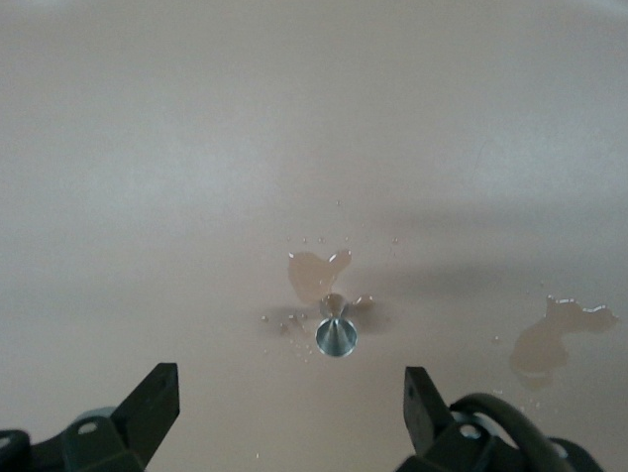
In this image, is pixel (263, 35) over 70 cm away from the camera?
no
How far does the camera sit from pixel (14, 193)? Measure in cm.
roughly 54 cm
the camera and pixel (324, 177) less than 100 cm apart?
yes
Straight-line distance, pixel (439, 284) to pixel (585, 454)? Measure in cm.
roughly 46 cm
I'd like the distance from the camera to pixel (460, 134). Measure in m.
roughly 0.52 m
